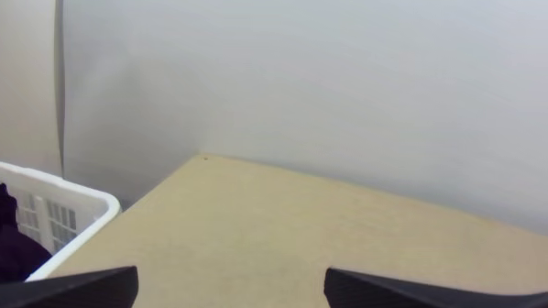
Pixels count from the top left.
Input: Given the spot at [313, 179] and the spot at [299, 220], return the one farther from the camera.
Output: spot at [313, 179]
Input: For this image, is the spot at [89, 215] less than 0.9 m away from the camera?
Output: Yes
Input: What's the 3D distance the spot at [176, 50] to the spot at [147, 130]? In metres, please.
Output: 0.179
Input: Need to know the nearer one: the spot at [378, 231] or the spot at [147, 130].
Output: spot at [378, 231]
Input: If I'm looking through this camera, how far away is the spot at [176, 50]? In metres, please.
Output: 0.560
